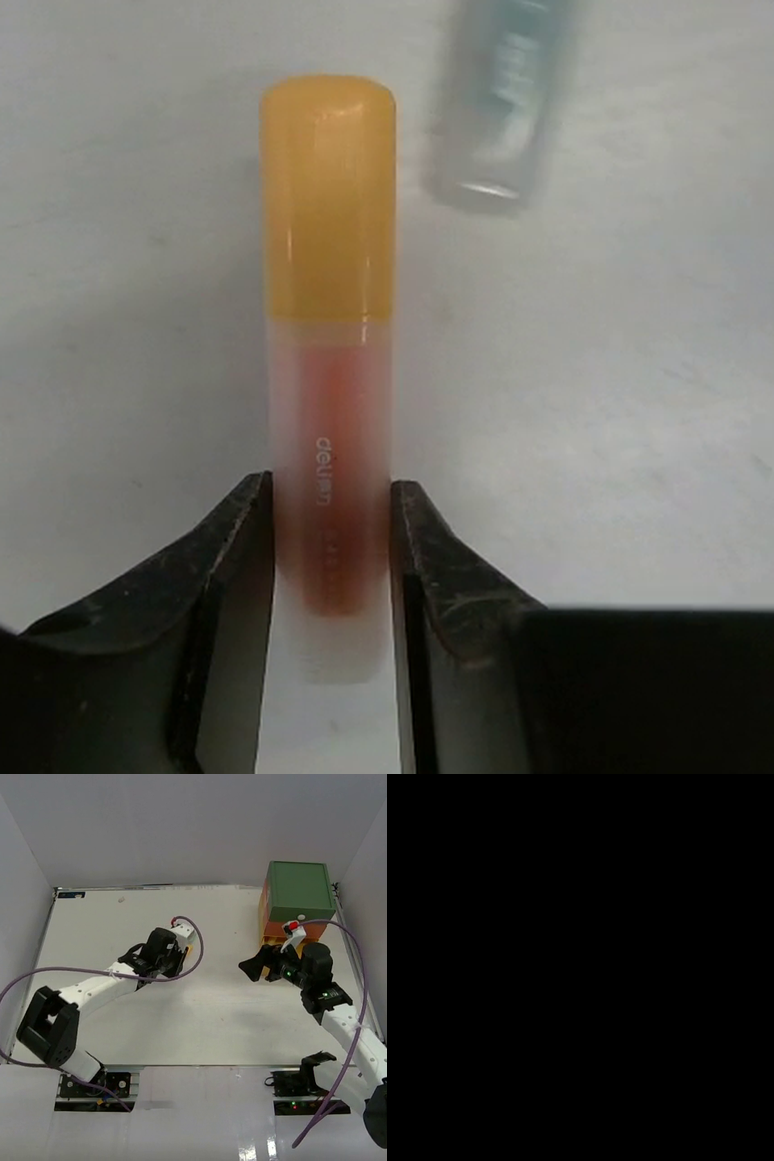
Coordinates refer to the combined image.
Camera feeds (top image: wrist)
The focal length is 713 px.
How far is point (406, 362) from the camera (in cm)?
17.0
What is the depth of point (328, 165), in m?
0.119
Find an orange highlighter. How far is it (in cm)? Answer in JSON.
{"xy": [329, 321], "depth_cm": 12.6}
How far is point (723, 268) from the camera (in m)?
0.161
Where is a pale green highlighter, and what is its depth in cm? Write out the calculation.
Position in the image: (510, 84)
Edges: (444, 76), (550, 97)
Apparent size = √((550 - 444)² + (97 - 76)²) = 108 px
Actual size ≈ 2.4 cm
Distance = focal length × actual size / apparent size = 713 × 2.4 / 108 = 15.8 cm
